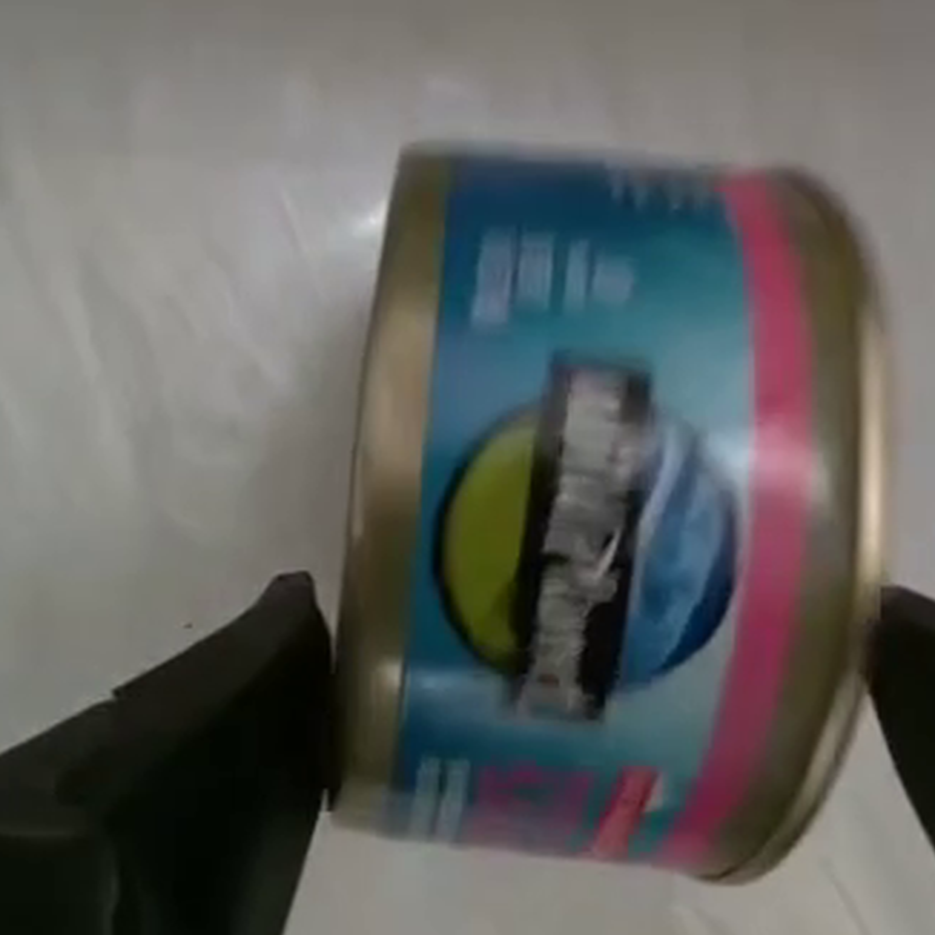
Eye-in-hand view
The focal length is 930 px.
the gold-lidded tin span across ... 49 mm
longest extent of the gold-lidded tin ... 72 mm
